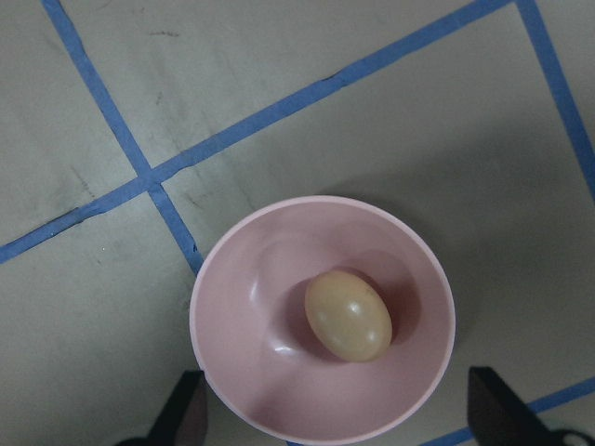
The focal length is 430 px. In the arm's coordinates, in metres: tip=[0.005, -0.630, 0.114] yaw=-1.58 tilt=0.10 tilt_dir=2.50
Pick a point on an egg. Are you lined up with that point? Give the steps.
Egg: at (348, 316)
Going straight down, the gripper lands at: (330, 300)
Offset right in the image ≈ 0.010 m
Offset up in the image ≈ -0.009 m
Image right, in the arm's axes = (cos(yaw), sin(yaw)) = (cos(-1.58), sin(-1.58)) = (-0.009, -1.000)
Image up, in the arm's axes = (-sin(yaw), cos(yaw)) = (1.000, -0.009)
Move = offset right · image right + offset up · image up = 0.010 · (-0.009, -1.000) + (-0.009) · (1.000, -0.009) = (-0.009, -0.010) m
Goal = tip + move = (0.005, -0.630) + (-0.009, -0.010) = (-0.004, -0.640) m
Distance to move = √((-0.009)² + (-0.010)²) = 0.013 m
Lined up (within 0.02 m)? 0.013 < 0.02, so yes
